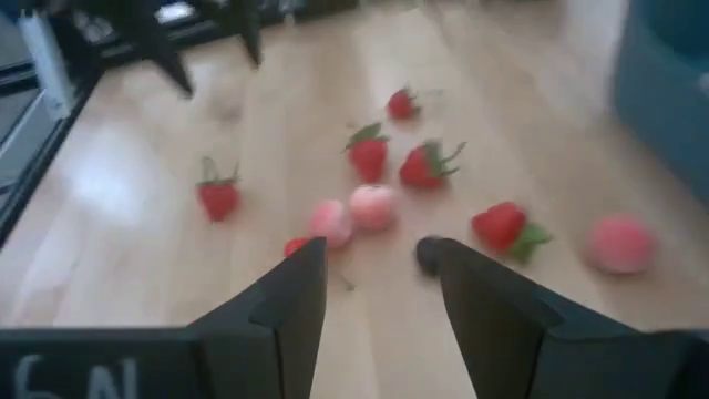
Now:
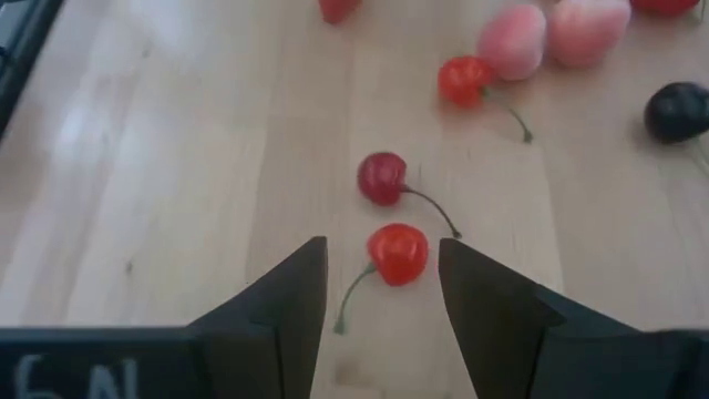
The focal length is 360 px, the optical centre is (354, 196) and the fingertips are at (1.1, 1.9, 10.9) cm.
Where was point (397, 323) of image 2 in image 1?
out of view
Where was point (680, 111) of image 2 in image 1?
[430, 256]
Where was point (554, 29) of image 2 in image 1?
[352, 212]
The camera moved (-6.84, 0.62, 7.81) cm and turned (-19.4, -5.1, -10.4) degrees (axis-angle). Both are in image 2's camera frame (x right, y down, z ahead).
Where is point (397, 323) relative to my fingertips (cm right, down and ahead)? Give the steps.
Same point in image 1: out of view, so can't triangulate
Depth ≈ 15.4 cm
Right of the camera = (x - centre x) * depth / focal length = (397 - 354) * 15.4 / 360 = 1.8 cm
Down from the camera = (y - centre y) * depth / focal length = (323 - 196) * 15.4 / 360 = 5.4 cm
From the fingertips = (right, down, depth) - fingertips = (1.8, 5.4, 15.4) - (1.1, 1.9, 10.9) = (0.7, 3.5, 4.5) cm
Between the fingers? no
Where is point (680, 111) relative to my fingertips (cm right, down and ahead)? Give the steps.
Same point in image 1: (430, 256)
Lens distortion: small
With the camera's turn undone = (430, 256) rotated by (19.4, 5.1, 10.4) degrees = (463, 150)
Disparity in x = 463 - 680 = -217 px
Pixels from centre = 463 - 354 = 109 px
Depth = (focal length * move right - pixels from centre * move ahead) / disparity = (360 * (-6.84) - 109 * 7.81) / (-217) = (-2462.4 - 851.29) / (-217) = -3313.69 / (-217) = 15.3 cm
Right of the camera ≈ 14.1 cm
Down from the camera ≈ -3.6 cm
From the fingertips = (right, down, depth) - fingertips = (14.1, -3.6, 15.3) - (1.1, 1.9, 10.9) = (13.0, -5.5, 4.4) cm
Between the fingers? no
